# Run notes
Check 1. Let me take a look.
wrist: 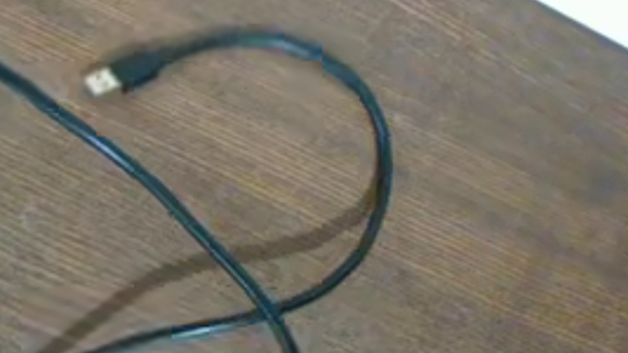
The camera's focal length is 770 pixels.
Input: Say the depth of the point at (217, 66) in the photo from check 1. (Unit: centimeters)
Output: 35.5 cm
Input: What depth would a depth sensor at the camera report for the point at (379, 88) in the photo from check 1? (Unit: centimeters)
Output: 37.9 cm
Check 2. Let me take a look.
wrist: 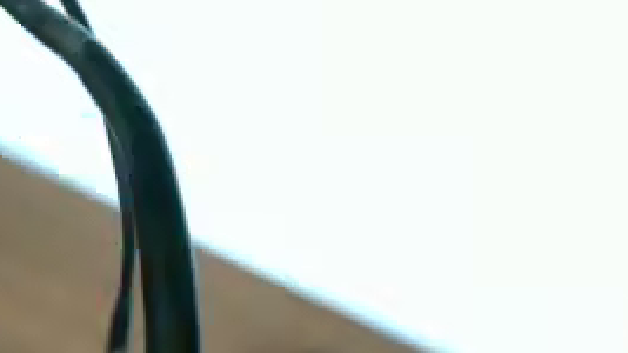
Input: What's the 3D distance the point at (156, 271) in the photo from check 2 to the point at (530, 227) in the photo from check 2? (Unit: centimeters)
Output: 42.6 cm
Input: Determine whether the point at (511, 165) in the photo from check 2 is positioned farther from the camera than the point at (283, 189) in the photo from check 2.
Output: no
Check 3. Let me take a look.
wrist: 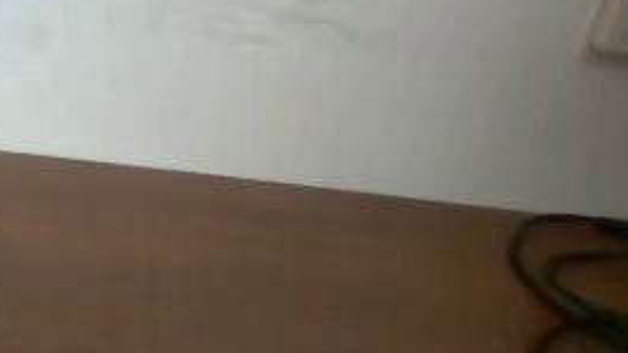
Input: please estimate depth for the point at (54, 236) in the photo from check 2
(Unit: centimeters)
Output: 54.3 cm
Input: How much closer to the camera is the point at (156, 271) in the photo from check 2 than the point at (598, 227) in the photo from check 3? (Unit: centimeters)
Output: 59.8 cm
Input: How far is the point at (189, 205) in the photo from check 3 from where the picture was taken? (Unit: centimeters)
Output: 56.6 cm
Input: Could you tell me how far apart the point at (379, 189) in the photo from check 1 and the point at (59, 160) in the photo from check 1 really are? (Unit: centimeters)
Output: 14.8 cm
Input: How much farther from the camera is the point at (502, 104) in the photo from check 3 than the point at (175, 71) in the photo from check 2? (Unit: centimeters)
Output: 16.7 cm
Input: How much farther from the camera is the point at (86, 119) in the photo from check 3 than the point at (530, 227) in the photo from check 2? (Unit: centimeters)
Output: 10.6 cm
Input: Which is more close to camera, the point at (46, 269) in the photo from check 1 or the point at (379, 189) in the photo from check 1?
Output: the point at (46, 269) in the photo from check 1
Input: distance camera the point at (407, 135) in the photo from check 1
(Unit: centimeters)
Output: 38.0 cm
